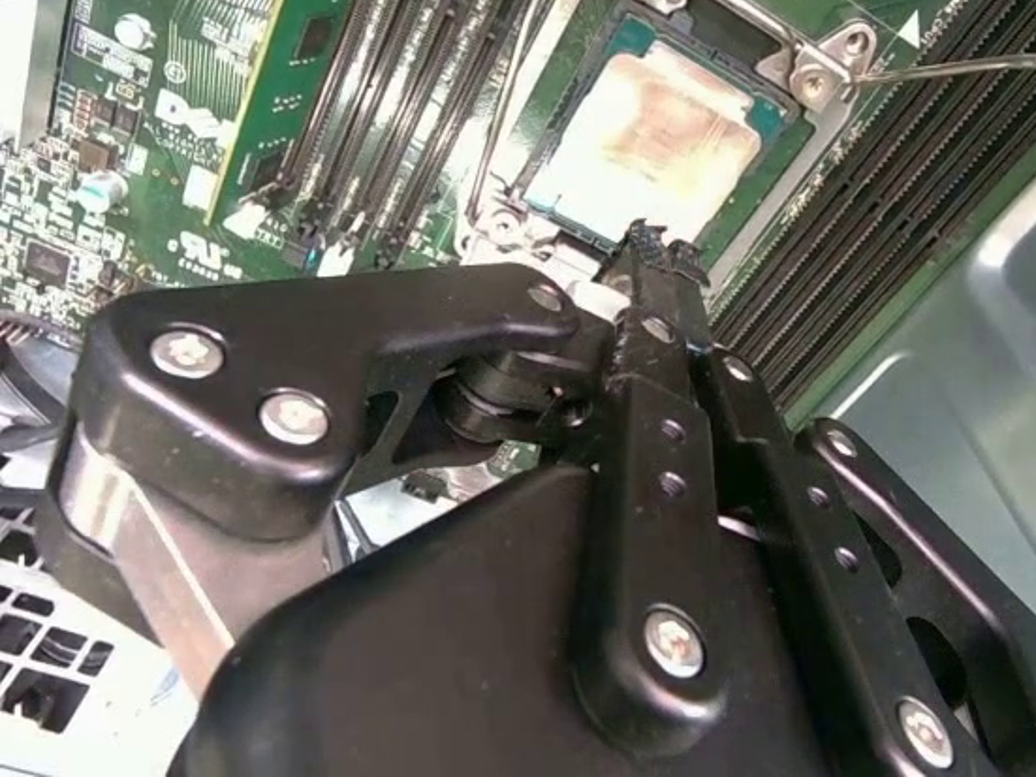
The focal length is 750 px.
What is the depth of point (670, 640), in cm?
6.2
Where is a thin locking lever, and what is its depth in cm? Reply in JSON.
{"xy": [1016, 57], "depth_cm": 17.0}
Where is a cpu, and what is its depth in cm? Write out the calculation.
Location: (649, 138)
Edge pixels: (601, 236), (705, 70)
Apparent size = sqrt((705 - 601)**2 + (236 - 70)**2) = 196 px
Actual size ~ 4.8 cm
Depth = focal length * actual size / apparent size = 750 * 4.8 / 196 = 18.4 cm
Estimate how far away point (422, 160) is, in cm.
19.0
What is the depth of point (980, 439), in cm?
17.6
